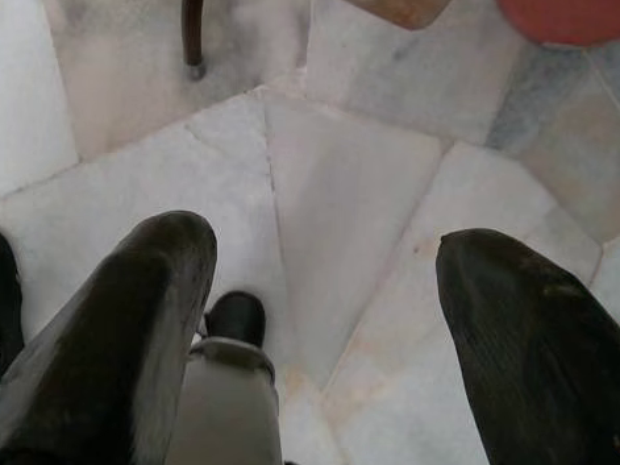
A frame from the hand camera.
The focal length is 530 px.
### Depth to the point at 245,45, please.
Its depth is about 63.3 cm.

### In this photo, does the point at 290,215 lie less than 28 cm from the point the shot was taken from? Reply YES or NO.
NO

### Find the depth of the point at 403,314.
I'd say 65.9 cm.

